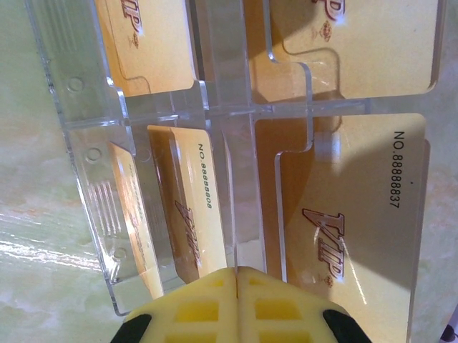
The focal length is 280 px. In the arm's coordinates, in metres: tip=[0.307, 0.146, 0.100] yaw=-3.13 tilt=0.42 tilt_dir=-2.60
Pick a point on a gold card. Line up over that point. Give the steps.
Gold card: at (145, 33)
Spot straight below the gripper: (218, 254)
Error right in the image ~ -0.019 m
Error up in the image ~ 0.083 m
Image right, in the arm's axes = (cos(yaw), sin(yaw)) = (cos(-3.13), sin(-3.13)) = (-1.000, -0.012)
Image up, in the arm's axes = (-sin(yaw), cos(yaw)) = (0.012, -1.000)
Move = error right * image right + error up * image up = -0.019 * (-1.000, -0.012) + 0.083 * (0.012, -1.000) = (0.020, -0.083) m
Goal = tip + move = (0.307, 0.146) + (0.020, -0.083) = (0.327, 0.063) m
Distance to move = sqrt(0.020**2 + (-0.083)**2) = 0.085 m
Lined up before moving (within 0.02 m)? 0.085 >= 0.02, so no
